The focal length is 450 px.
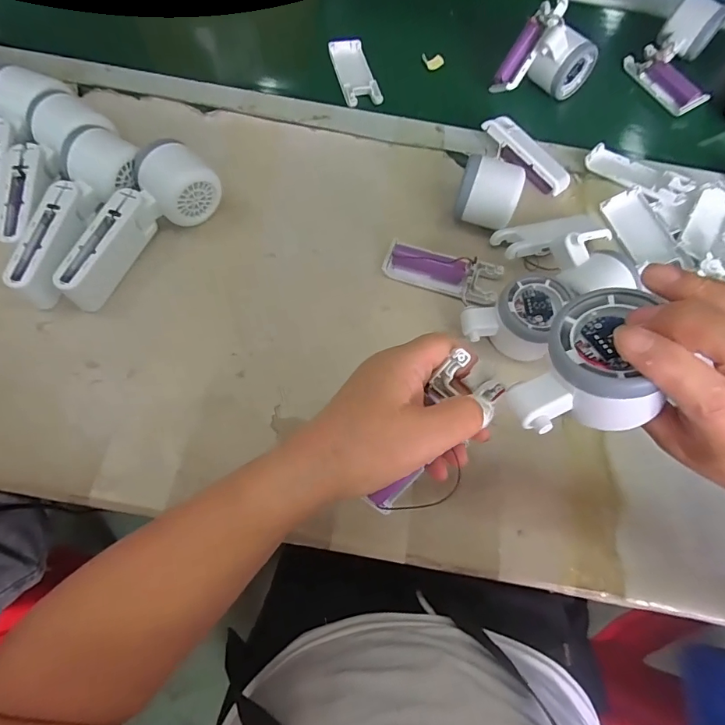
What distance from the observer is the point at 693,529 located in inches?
12.93

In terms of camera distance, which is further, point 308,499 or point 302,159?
point 302,159

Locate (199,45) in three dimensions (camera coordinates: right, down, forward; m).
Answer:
(-0.301, -0.583, 0.824)

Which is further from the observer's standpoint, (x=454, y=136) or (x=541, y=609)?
(x=454, y=136)

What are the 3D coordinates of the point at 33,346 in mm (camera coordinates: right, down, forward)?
(-266, -13, 361)

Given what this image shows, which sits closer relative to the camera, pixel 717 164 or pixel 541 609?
pixel 541 609

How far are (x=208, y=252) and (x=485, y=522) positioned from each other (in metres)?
0.331

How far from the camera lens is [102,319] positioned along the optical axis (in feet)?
1.233

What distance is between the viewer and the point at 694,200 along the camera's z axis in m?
0.444

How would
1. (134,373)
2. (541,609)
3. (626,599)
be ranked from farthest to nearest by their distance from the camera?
(541,609) → (134,373) → (626,599)

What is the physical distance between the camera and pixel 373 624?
1.250 ft

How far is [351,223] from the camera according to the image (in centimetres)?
43.5

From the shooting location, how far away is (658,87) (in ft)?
1.770

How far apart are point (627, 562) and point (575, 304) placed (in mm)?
218

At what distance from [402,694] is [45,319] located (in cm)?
40.1

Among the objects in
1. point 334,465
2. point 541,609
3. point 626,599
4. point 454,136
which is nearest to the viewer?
point 334,465

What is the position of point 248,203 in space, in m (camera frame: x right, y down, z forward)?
(-0.111, -0.155, 0.436)

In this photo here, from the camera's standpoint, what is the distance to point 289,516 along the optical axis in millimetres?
213

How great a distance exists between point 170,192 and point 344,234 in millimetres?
156

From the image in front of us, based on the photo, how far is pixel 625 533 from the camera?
332 mm

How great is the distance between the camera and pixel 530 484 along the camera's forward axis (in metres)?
0.347

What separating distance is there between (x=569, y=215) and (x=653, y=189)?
0.079 m

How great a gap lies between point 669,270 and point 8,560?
2.035 ft
